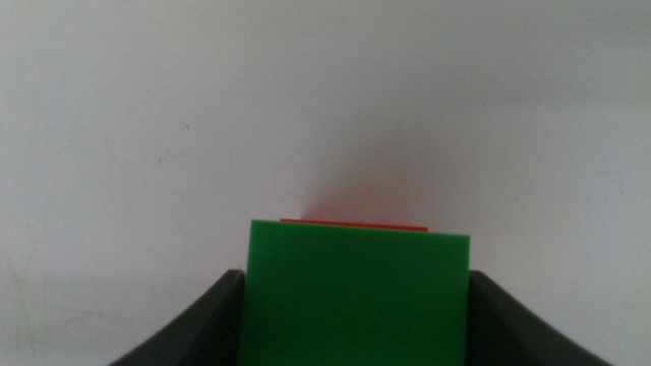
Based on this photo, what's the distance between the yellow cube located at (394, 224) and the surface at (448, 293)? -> yellow cube not visible
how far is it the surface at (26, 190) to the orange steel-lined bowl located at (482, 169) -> not in view
the depth at the green cube located at (355, 295)? -> around 4.1 inches
